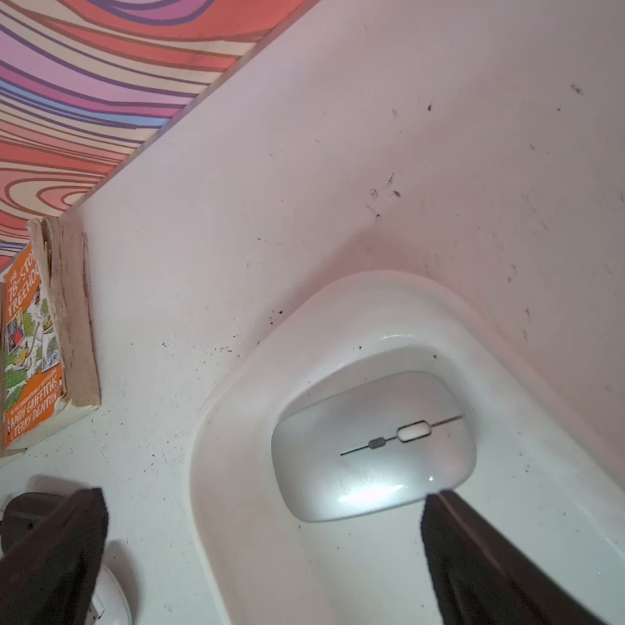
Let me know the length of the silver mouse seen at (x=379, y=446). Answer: about 10.7 cm
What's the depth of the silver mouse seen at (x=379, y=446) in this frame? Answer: about 17.7 cm
